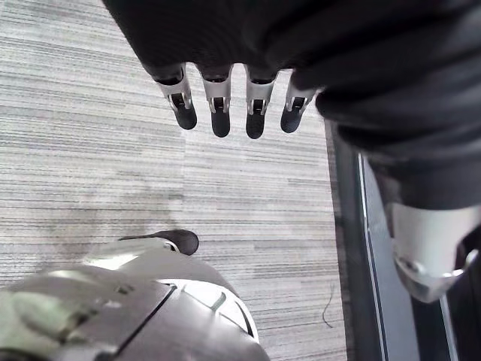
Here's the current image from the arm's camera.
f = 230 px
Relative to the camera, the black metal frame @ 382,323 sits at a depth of 0.511 metres.
